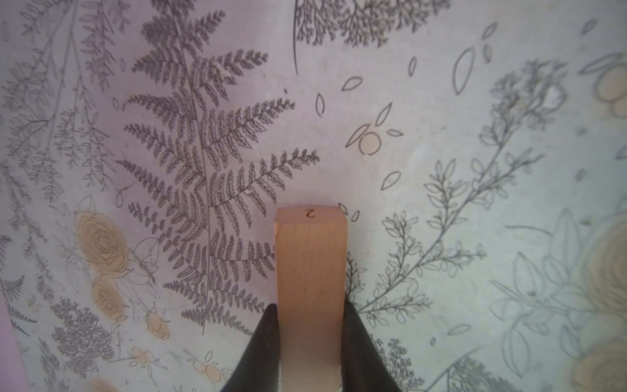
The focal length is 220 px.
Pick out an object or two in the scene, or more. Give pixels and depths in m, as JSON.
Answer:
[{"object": "plain tan block", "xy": [311, 257], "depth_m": 0.073}]

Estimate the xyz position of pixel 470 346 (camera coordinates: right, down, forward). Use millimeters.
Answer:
(64, 58, 88)

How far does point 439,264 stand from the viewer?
3.23 inches

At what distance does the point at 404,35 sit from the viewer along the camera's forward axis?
66mm

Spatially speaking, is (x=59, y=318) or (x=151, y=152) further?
(x=59, y=318)

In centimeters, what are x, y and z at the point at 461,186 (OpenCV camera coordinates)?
(5.1, -0.2, 7.3)

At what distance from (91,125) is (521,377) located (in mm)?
215

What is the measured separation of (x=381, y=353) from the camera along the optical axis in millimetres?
100

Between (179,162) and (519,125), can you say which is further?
(179,162)

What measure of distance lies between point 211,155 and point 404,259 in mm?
89

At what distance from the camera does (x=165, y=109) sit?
9.4cm

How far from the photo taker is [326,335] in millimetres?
79

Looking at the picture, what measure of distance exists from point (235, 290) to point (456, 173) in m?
0.109

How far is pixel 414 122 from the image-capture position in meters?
0.071

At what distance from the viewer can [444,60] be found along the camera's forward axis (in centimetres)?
6.5

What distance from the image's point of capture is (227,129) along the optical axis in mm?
89

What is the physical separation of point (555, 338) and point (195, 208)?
15.0 centimetres

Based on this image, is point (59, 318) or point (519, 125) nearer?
point (519, 125)
